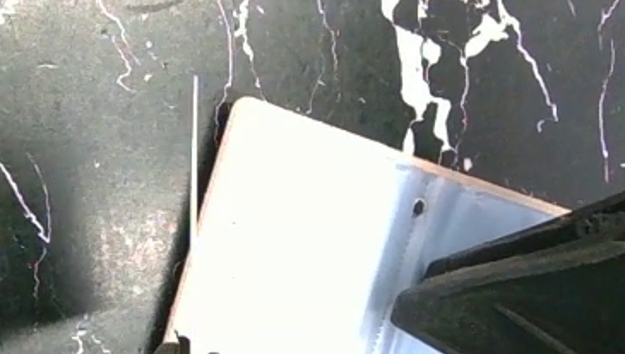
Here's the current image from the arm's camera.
Pixel (565, 247) is how far from the camera? Report lengths in inches. Answer in JSON.
=> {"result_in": 8.4}
Pixel (16, 151) is how far from the camera? Report lengths in inches. Answer in JSON.
=> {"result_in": 7.9}
Pixel (370, 271) is how far from the camera? Report lengths in inches. Answer in JSON.
=> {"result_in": 10.2}
